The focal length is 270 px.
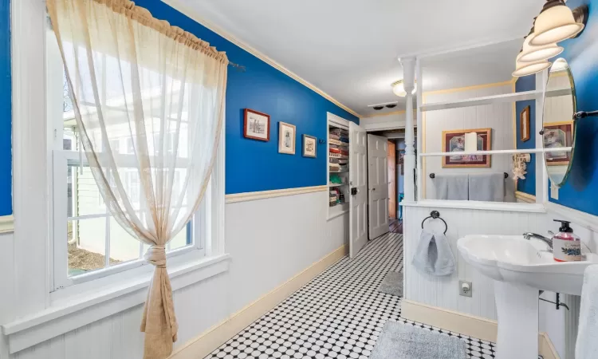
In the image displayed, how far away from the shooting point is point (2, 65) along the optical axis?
1.01 metres

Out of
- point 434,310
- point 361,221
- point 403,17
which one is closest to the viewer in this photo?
point 403,17

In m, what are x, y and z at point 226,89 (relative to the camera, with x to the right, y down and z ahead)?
(-0.52, -0.65, 1.96)

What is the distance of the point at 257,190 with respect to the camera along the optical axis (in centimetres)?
228

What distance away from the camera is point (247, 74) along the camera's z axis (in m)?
2.16

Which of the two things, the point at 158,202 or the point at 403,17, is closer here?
the point at 158,202

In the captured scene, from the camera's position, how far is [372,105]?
12.6 feet

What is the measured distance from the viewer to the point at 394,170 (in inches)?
285

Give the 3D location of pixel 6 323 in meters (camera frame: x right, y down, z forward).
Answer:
(-1.08, 0.53, 1.01)

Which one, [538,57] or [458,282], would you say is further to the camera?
[458,282]

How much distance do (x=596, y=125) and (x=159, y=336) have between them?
2232mm

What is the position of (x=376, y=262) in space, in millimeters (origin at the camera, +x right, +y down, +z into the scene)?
(1043, 1107, 3652)

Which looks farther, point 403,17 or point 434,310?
point 434,310

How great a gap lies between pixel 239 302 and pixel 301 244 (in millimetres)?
1009

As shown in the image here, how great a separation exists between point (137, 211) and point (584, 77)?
7.34ft

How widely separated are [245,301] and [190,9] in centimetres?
210

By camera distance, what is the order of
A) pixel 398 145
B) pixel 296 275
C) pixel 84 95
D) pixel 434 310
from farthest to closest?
pixel 398 145 → pixel 296 275 → pixel 434 310 → pixel 84 95

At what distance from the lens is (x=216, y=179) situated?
188 centimetres

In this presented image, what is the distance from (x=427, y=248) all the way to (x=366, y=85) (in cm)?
191

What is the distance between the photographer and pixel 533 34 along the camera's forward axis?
1.22 metres

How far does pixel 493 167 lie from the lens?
2.97 m

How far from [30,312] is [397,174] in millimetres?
7315

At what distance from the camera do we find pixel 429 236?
2.10 metres
